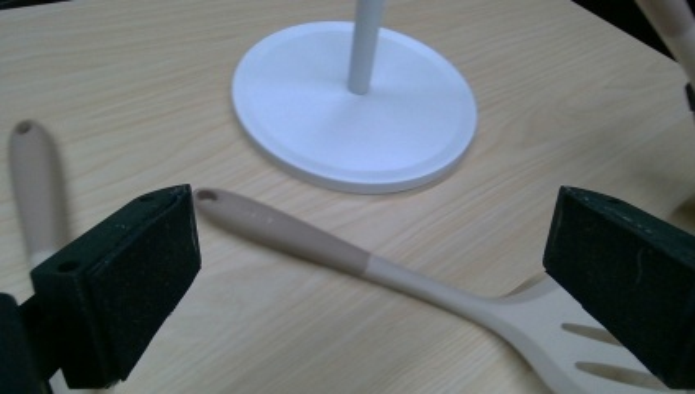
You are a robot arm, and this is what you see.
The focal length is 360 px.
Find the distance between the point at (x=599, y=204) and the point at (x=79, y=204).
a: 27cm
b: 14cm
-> a: 27cm
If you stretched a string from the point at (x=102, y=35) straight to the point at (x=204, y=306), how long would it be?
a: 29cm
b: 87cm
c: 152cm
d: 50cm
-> a: 29cm
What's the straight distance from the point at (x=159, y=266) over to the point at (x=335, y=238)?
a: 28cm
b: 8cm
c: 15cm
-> c: 15cm
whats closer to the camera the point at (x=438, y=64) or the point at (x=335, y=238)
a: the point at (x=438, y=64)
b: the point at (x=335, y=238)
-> b: the point at (x=335, y=238)
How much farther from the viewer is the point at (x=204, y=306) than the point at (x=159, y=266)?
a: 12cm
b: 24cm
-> a: 12cm
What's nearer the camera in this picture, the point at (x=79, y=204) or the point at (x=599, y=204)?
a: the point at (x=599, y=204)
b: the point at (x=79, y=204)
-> a: the point at (x=599, y=204)
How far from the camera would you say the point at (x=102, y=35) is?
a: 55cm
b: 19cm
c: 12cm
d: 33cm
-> d: 33cm
